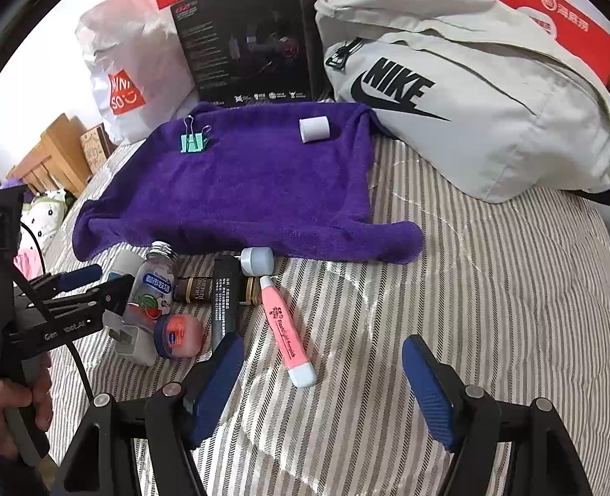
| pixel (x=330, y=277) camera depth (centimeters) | 20.2 |
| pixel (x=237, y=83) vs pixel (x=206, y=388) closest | pixel (x=206, y=388) |
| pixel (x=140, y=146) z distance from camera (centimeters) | 32.9 |
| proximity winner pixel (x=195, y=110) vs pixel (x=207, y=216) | pixel (x=207, y=216) |
